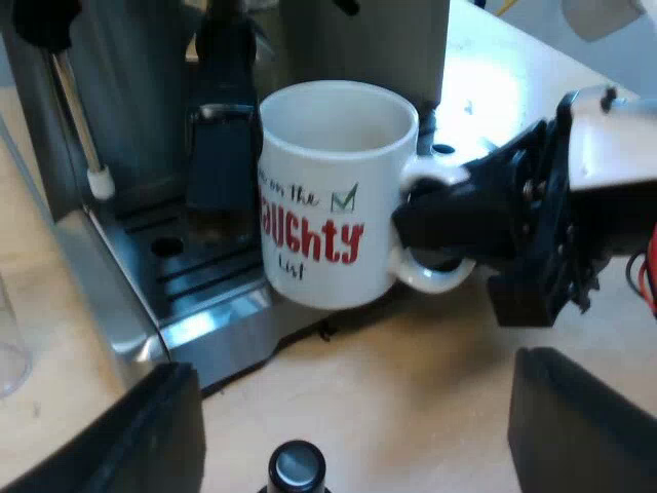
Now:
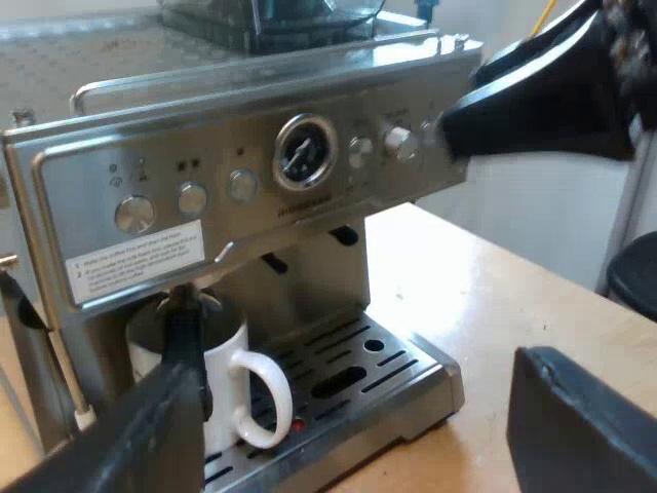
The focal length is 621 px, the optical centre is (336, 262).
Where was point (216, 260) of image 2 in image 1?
out of view
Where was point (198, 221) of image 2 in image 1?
out of view
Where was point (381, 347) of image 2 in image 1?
[451, 151]
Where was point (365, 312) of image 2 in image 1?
[435, 112]
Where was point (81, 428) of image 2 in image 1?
[95, 192]
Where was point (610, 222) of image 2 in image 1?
out of view
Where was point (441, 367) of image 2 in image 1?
hidden
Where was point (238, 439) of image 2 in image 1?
hidden
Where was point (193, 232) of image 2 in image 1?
out of view
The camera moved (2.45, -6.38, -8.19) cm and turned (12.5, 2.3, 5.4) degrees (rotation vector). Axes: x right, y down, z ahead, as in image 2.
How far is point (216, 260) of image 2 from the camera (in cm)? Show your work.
Match in image 1: out of view, so can't triangulate
Estimated depth ≈ 34.3 cm
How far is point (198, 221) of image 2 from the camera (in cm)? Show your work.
Match in image 1: out of view, so can't triangulate
Estimated depth ≈ 32.5 cm
